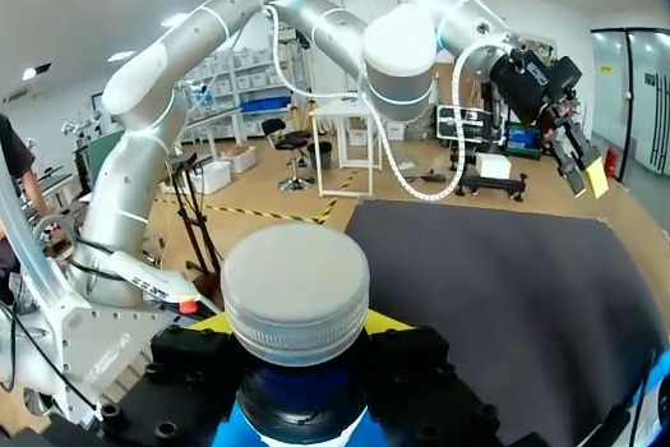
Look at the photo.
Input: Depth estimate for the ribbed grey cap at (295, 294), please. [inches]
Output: Around 2.8 inches.
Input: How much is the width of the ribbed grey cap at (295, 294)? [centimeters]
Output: Approximately 4.2 centimeters.
